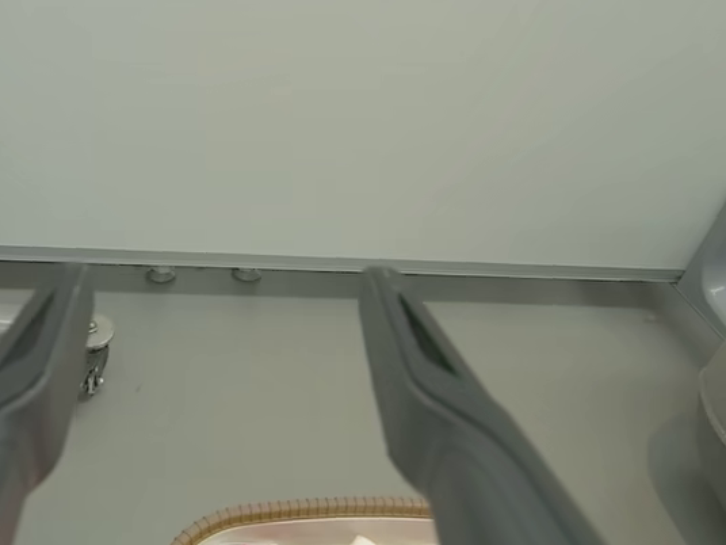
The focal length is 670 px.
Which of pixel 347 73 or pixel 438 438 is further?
pixel 347 73

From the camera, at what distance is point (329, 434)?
68.8 centimetres

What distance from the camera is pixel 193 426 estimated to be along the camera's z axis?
2.139 feet

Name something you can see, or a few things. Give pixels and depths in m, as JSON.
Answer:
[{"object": "basket", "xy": [274, 517], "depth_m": 0.439}]

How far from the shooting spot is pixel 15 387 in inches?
2.87

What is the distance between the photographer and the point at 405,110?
0.694 metres

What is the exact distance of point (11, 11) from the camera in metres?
0.523

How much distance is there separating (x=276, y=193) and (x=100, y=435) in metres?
0.315

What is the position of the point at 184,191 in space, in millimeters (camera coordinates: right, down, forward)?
(-188, -87, 686)

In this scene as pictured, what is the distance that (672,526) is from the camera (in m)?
0.708

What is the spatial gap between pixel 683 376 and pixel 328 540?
23.30 inches

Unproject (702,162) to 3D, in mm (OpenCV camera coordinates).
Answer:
(375, -126, 834)

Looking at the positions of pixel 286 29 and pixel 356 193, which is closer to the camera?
pixel 286 29

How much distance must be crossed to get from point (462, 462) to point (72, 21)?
1.937ft

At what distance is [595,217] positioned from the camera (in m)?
0.849

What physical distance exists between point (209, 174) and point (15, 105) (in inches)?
8.19

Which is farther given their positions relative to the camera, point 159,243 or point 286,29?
point 159,243

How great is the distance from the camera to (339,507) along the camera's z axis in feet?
1.491
